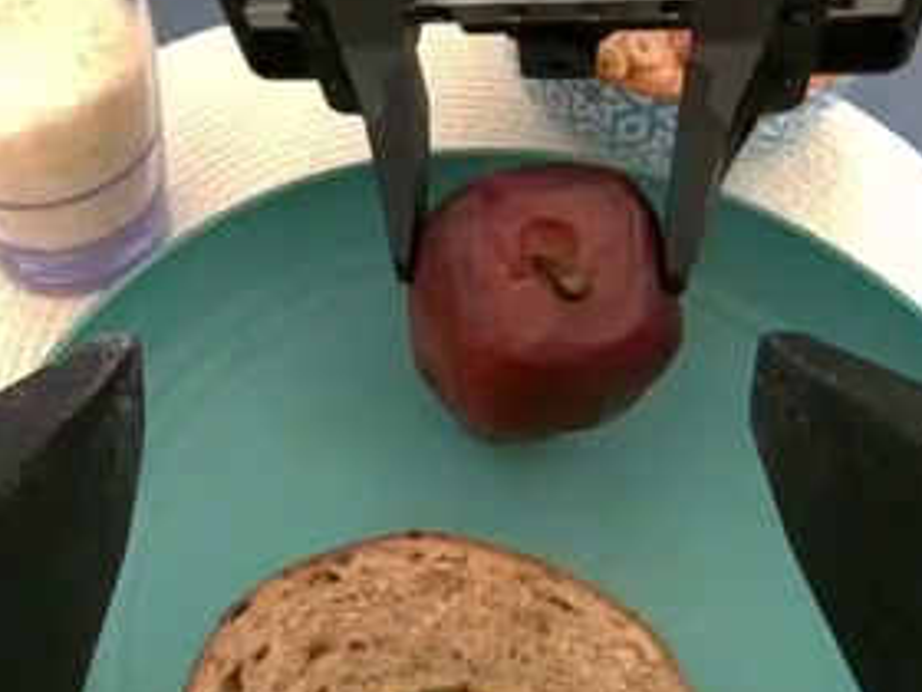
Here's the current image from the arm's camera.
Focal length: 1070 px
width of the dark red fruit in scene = 2.3 in
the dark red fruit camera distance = 9.3 in
